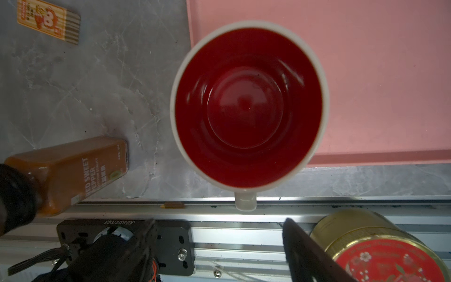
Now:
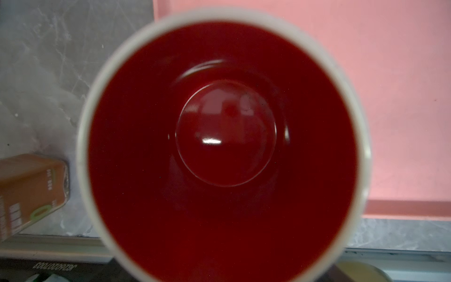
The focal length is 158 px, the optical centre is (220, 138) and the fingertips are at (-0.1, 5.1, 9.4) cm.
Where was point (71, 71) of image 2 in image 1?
[128, 73]
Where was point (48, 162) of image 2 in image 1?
[116, 140]
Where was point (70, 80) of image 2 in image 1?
[128, 79]
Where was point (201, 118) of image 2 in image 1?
[224, 97]
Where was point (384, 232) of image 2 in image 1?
[381, 181]
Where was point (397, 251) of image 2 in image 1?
[399, 203]
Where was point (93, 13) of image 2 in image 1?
[143, 28]
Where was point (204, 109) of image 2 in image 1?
[229, 90]
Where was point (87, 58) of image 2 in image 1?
[139, 62]
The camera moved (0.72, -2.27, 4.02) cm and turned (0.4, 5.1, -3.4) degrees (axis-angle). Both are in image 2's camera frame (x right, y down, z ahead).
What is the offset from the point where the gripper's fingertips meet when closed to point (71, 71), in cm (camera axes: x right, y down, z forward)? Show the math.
In image 1: (128, 73)
Lens distortion: small
Corrected for the turn = (128, 73) rotated by (-0.4, -5.1, 3.4) degrees = (113, 65)
Parallax in x = 113 − 71 = 42 px
Pixels from centre = 113 − 220 = -107 px
Depth = (focal length × move right − pixels from centre × move ahead) / parallax = (158 × 0.72 − (-107) × 4.02) / 42 = (113.76 − (-430.14)) / 42 = 543.9 / 42 = 12.9 cm
Right of the camera ≈ -12.1 cm
Down from the camera ≈ -5.1 cm
Offset = (right, down, depth) − fingertips = (-12.1, -5.1, 12.9) − (-0.1, 5.1, 9.4) = (-12.0, -10.2, 3.5) cm
Would closing now pinch that exact spot? no
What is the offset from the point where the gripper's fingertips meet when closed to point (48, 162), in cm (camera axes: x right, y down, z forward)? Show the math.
In image 1: (116, 140)
Lens distortion: small
Corrected for the turn = (116, 140) rotated by (-0.4, -5.1, 3.4) degrees = (95, 134)
Parallax in x = 95 − 48 = 47 px
Pixels from centre = 95 − 220 = -125 px
Depth = (focal length × move right − pixels from centre × move ahead) / parallax = (158 × 0.72 − (-125) × 4.02) / 47 = (113.76 − (-502.5)) / 47 = 616.26 / 47 = 13.1 cm
Right of the camera = (x − centre x) × depth / focal length = (48 − 220) × 13.1 / 158 = -14.3 cm
Down from the camera = (y − centre y) × depth / focal length = (162 − 138) × 13.1 / 158 = 2.0 cm
Offset = (right, down, depth) − fingertips = (-14.3, 2.0, 13.1) − (-0.1, 5.1, 9.4) = (-14.2, -3.1, 3.7) cm
Would closing now pinch that exact spot? no
